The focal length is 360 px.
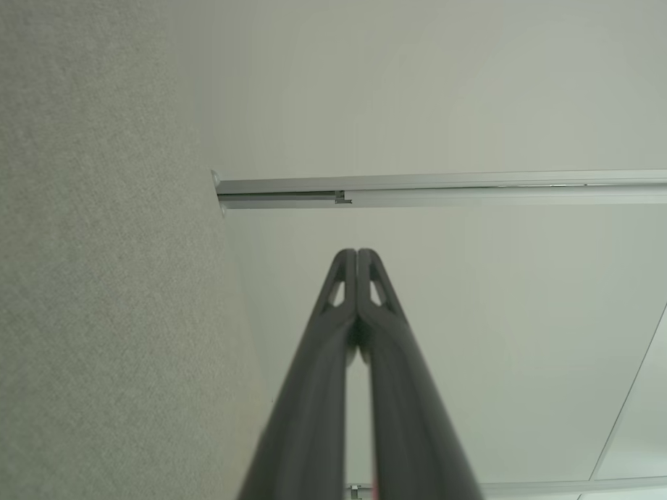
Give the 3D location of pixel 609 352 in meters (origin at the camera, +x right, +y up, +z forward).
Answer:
(0.728, -0.272, 0.883)

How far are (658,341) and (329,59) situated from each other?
3.489ft

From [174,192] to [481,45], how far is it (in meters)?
0.57

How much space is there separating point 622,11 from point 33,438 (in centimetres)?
88.2

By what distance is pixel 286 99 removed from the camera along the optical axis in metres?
0.66

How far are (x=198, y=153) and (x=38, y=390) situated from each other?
24.0 centimetres

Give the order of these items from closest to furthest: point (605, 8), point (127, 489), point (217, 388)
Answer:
point (127, 489) < point (217, 388) < point (605, 8)

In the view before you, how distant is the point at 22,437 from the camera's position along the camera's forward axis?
0.17m

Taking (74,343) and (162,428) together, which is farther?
(162,428)

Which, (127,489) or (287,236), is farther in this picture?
(287,236)

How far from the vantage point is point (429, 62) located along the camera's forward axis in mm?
607

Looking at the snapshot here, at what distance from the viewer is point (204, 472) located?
34.1cm

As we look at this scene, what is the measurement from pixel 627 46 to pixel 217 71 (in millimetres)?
734

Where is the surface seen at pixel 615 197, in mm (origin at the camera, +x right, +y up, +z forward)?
(584, 109, 681)

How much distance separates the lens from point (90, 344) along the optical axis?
21.5 centimetres

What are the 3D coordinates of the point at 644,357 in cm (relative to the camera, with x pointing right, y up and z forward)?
(83.1, -28.9, 88.0)

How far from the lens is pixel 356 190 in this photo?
0.73 metres

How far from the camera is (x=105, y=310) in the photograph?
0.746 feet

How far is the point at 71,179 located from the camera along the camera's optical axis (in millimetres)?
204

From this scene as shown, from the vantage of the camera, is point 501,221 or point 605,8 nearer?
point 605,8

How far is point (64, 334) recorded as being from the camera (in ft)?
0.65

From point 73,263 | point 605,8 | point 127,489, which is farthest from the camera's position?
point 605,8

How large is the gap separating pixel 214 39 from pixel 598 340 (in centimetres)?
110.7
